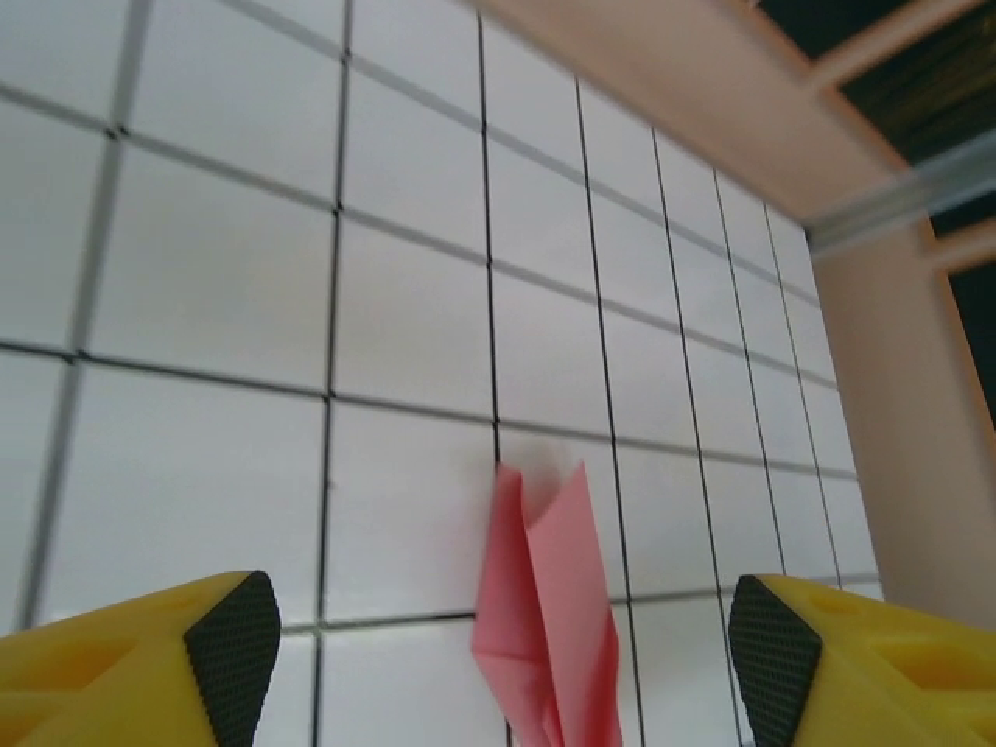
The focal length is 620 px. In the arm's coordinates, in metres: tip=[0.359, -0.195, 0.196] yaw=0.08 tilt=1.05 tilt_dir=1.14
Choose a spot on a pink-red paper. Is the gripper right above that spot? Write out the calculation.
Pink-red paper: at (545, 645)
Where the gripper would land: (176, 618)
Offset right in the image ≈ 0.184 m
Offset up in the image ≈ -0.011 m
Image right, in the arm's axes = (cos(yaw), sin(yaw)) = (cos(0.08), sin(0.08)) = (0.997, 0.080)
Image up, in the arm's axes = (-sin(yaw), cos(yaw)) = (-0.080, 0.997)
Move = offset right · image right + offset up · image up = 0.184 · (0.997, 0.080) + (-0.011) · (-0.080, 0.997) = (0.184, 0.004) m
New position = tip + move = (0.359, -0.195) + (0.184, 0.004) = (0.543, -0.191) m
Length of the move = √(0.184² + 0.004²) = 0.184 m
Lined up (within 0.02 m)? 0.184 ≥ 0.02, so no
